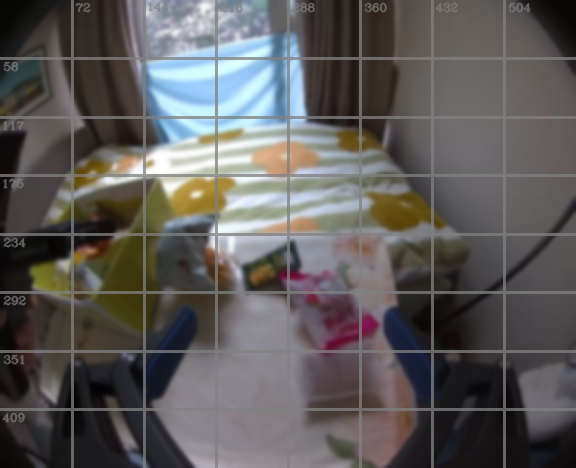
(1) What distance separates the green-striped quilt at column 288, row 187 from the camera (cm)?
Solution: 76.2 cm
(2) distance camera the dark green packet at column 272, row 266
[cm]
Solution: 31.7 cm
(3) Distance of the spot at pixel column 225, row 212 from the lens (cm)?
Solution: 69.7 cm
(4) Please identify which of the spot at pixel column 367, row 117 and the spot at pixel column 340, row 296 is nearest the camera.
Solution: the spot at pixel column 340, row 296
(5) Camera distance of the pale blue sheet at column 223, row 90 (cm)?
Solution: 110.5 cm
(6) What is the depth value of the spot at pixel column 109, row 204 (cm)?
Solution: 35.1 cm
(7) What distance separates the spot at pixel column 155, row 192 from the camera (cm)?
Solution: 30.4 cm
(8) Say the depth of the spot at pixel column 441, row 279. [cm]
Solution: 55.2 cm
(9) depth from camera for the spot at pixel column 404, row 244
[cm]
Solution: 50.7 cm
